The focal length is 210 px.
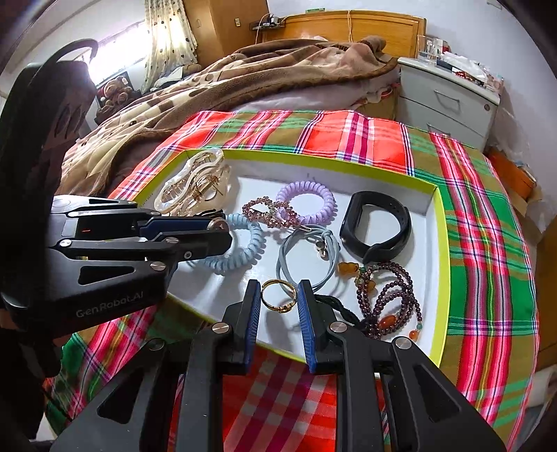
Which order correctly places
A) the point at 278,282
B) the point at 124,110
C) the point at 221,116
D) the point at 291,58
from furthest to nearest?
the point at 124,110 > the point at 291,58 > the point at 221,116 > the point at 278,282

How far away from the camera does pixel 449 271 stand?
97 mm

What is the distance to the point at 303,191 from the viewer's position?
0.20 meters

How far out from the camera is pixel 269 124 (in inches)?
11.65

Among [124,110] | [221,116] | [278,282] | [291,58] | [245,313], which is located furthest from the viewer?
[124,110]

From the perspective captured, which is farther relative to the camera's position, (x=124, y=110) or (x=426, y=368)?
(x=124, y=110)

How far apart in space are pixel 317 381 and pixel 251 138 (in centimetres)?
28.4

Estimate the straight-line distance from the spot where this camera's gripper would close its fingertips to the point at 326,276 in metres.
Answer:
0.03

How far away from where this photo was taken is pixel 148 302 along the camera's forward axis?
7.7 centimetres

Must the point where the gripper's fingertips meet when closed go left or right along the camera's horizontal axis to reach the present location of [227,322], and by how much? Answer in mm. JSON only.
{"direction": "left", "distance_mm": 23}

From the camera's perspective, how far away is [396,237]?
0.441ft

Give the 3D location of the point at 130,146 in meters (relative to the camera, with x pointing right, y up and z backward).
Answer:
(-0.350, 0.206, -0.391)

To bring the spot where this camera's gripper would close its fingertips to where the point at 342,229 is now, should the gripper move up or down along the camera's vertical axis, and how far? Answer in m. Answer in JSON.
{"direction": "up", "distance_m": 0.039}

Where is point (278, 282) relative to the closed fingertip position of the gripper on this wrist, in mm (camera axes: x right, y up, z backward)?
(0, 2, -18)

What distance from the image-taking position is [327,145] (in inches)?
9.42

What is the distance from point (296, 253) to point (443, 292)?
0.11 meters

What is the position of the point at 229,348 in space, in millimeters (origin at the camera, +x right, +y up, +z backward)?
(-18, -43, -71)

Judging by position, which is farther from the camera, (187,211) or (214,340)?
(187,211)

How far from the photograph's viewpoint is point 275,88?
46.7cm

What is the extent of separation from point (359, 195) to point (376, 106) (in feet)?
2.35

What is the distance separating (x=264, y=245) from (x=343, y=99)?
598 mm

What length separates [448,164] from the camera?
0.20 m

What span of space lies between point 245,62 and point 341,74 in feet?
2.51

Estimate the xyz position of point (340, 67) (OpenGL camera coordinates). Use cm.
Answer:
(23.3, 60.7, -58.5)

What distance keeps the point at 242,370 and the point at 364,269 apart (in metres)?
0.10

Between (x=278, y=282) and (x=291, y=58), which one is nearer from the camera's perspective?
(x=278, y=282)

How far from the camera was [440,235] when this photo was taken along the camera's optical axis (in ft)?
0.40
